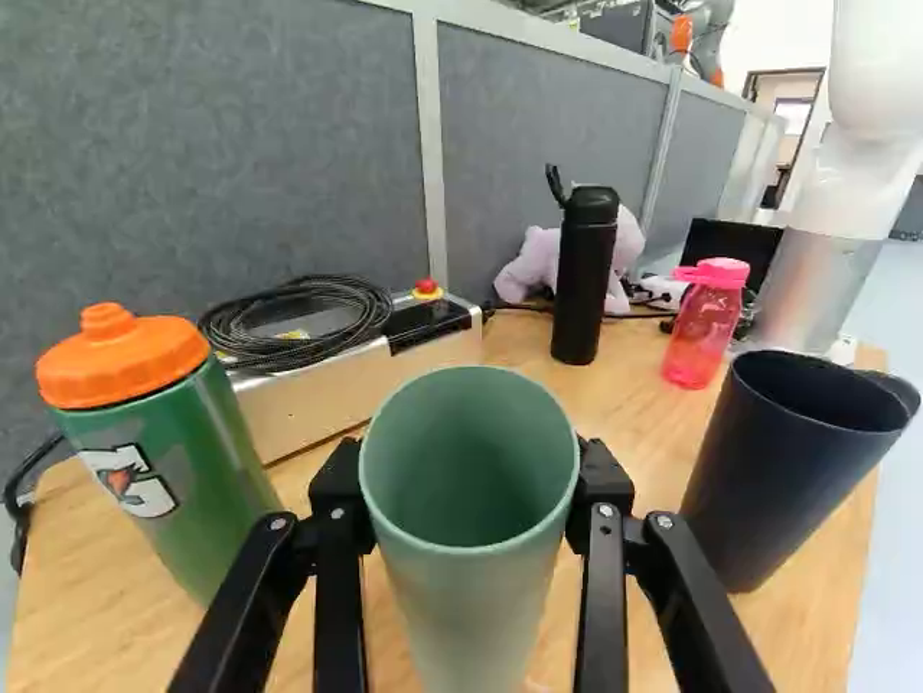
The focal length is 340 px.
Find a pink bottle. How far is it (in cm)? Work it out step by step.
Location: (707, 325)
Opposite edges: (697, 389), (712, 257)
Apparent size = √((712 - 697)² + (389 - 257)²) = 133 px
Actual size ≈ 17.6 cm
Depth = focal length · actual size / apparent size = 340 · 17.6 / 133 = 45.0 cm
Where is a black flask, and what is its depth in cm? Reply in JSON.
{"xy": [583, 276], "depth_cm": 47.4}
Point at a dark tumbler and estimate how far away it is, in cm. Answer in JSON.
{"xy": [786, 462], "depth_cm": 19.0}
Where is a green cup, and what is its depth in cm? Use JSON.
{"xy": [485, 605], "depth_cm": 11.0}
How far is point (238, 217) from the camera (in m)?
0.414
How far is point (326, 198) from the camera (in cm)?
46.8
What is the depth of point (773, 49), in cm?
457.2
